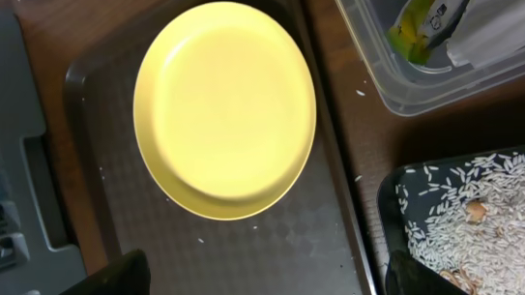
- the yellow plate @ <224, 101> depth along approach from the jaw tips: 20.8 cm
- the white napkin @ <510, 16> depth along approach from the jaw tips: 10.7 cm
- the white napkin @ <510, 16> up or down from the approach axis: up
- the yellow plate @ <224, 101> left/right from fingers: 3.7 cm to the left
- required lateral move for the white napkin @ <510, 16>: right
